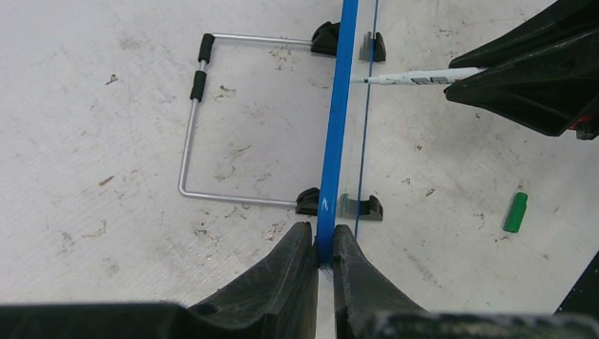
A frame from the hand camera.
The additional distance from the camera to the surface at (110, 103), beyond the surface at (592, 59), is 7 inches.
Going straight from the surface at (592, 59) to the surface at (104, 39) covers 15 inches.
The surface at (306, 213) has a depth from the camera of 14 inches.
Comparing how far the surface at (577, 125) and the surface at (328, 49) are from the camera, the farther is the surface at (328, 49).
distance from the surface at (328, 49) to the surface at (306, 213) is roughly 7 inches
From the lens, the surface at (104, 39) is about 15 inches away.
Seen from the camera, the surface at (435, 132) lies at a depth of 16 inches.
